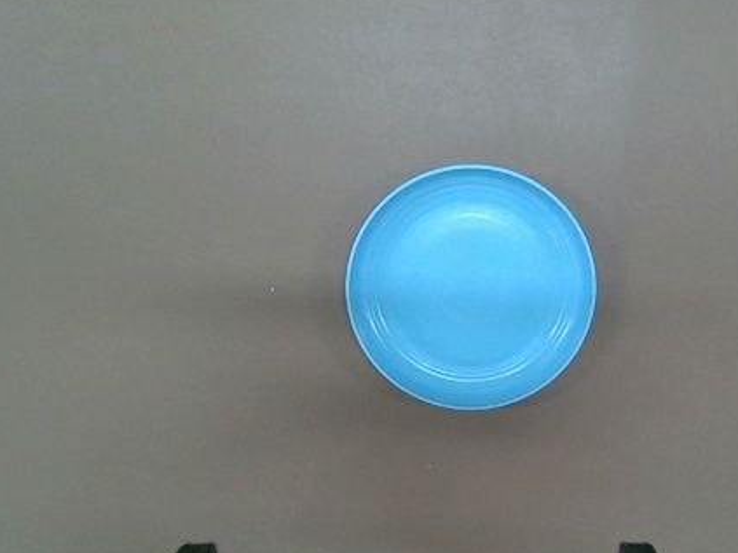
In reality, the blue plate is 8 in wide.
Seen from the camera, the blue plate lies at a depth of 22 in.
